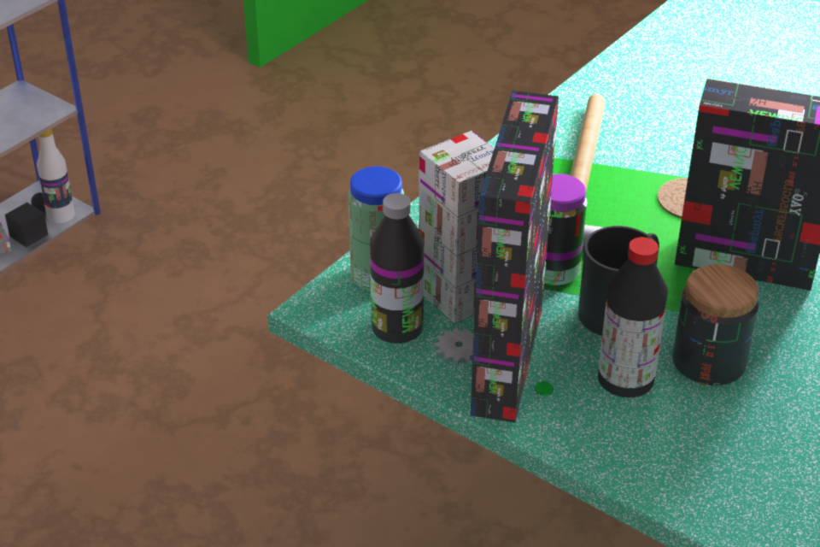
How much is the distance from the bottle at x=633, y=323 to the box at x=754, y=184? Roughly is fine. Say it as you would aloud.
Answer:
One foot.
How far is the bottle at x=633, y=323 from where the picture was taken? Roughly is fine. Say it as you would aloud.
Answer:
Five feet.
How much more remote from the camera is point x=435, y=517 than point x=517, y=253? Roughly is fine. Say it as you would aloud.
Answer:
Four feet.
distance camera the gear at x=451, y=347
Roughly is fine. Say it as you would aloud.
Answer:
Five feet.
